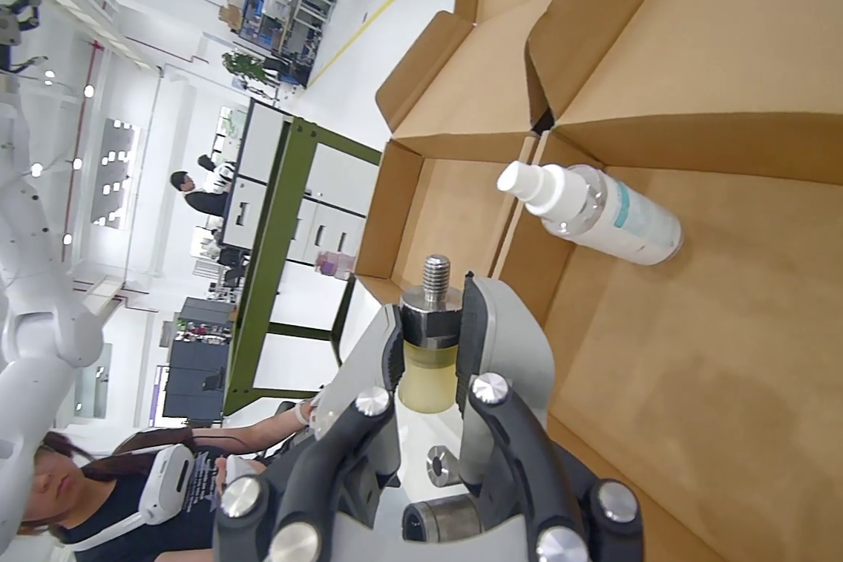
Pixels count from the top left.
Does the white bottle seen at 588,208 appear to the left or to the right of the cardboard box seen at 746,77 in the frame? left
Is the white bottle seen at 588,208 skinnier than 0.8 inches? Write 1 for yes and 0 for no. 0
